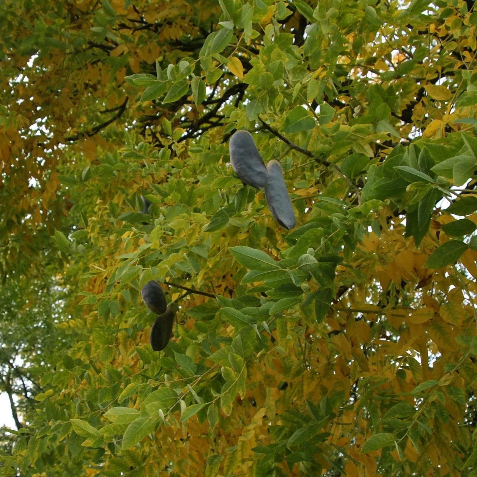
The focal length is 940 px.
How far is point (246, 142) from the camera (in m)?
1.478
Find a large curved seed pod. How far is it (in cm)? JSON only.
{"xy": [278, 196], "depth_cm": 142.8}
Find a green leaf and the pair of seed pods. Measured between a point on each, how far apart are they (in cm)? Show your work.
Green leaf: pixel (254, 258), depth: about 132.4 cm
Pair of seed pods: pixel (261, 177), depth: about 144.8 cm
Difference across the image: about 12.4 cm
Depth difference = 144.8 - 132.4 = 12.4 cm
Straight-line distance = sqrt(difference across the image^2 + depth difference^2) = sqrt(12.4^2 + 12.4^2) = 17.5 cm
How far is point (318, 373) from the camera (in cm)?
183.8
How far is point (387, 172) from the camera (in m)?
1.371
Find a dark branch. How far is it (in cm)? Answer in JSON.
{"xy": [293, 144], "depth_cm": 161.1}
